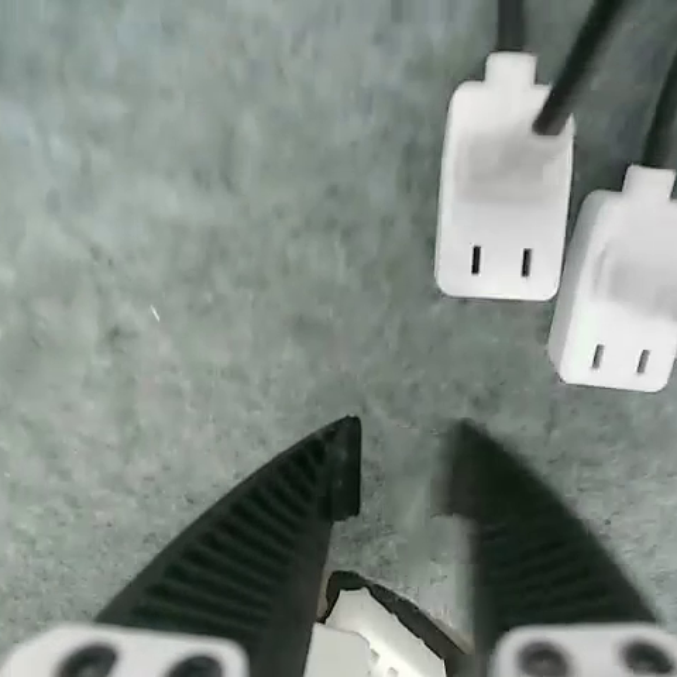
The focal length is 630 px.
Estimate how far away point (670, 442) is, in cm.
20.1
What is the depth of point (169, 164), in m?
0.168
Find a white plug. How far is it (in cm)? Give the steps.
Pixel: (507, 175)
Endpoints: (498, 298), (514, 53)
Size in the image = √((514 - 498)² + (298 - 53)²) = 246 px
Real size ≈ 5.4 cm
Distance = focal length × real size / size in the image = 630 × 5.4 / 246 = 13.8 cm
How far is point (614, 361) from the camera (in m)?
0.165
